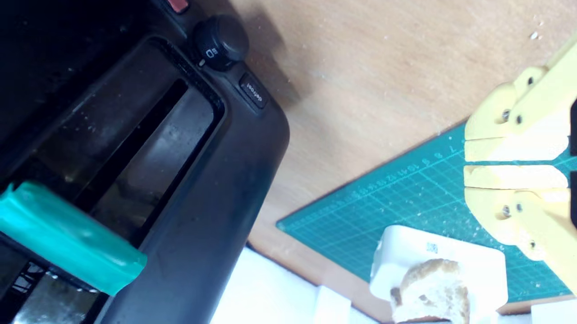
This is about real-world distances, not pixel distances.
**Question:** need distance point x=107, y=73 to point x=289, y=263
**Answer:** The distance is about 541 mm.

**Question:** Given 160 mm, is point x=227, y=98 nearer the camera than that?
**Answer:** no

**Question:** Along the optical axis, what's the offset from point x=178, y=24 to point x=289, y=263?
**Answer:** I'd say 428 mm.

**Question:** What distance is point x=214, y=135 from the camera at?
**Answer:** Approximately 229 mm.

